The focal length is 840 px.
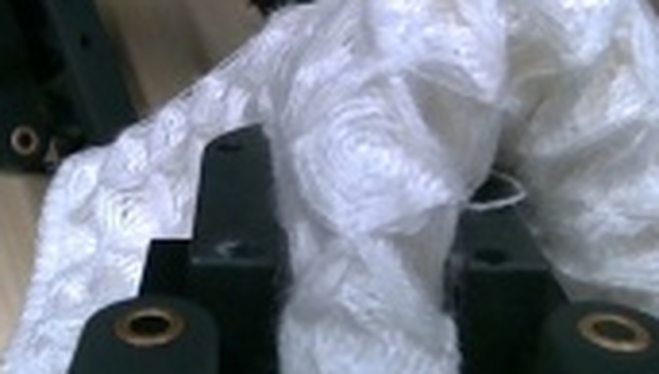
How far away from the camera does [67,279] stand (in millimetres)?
112

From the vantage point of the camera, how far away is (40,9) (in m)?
0.157

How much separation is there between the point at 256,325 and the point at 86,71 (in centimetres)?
9.5

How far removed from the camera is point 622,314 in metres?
0.076

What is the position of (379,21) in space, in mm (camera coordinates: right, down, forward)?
(5, -16, 81)

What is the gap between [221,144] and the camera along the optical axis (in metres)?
0.095

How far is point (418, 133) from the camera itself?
0.082 m

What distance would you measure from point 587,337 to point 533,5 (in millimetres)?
32

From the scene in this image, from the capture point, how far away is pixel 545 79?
0.283ft

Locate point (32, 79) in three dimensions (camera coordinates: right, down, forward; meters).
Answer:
(-0.057, -0.021, 0.156)

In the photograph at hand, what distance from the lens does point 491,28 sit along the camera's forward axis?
0.269ft

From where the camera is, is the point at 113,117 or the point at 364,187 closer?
the point at 364,187

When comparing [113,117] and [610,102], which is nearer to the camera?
[610,102]

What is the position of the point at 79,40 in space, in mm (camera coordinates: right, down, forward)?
(-48, -28, 156)

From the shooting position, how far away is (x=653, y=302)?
9.1 centimetres

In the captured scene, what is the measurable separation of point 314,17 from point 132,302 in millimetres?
37

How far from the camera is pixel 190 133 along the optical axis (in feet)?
0.368

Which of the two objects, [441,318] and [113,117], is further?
[113,117]

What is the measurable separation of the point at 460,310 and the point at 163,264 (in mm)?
31

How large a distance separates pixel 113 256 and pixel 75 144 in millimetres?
56
